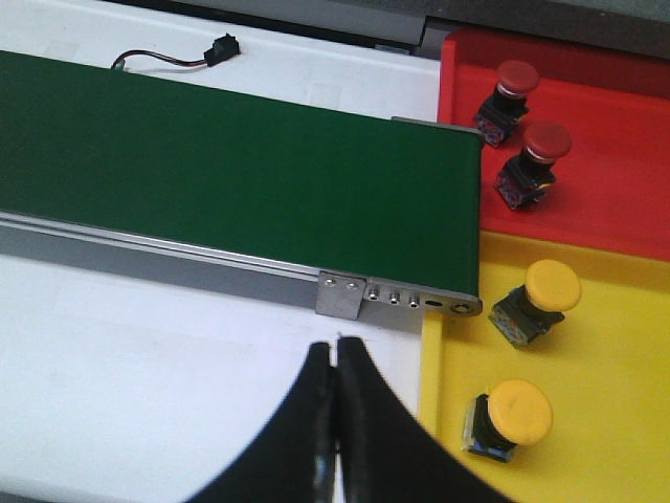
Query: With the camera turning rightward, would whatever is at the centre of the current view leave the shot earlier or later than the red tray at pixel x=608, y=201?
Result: Earlier.
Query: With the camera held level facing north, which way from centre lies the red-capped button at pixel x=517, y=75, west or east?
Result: East.
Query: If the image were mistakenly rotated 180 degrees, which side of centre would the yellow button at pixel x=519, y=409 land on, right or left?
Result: Left.
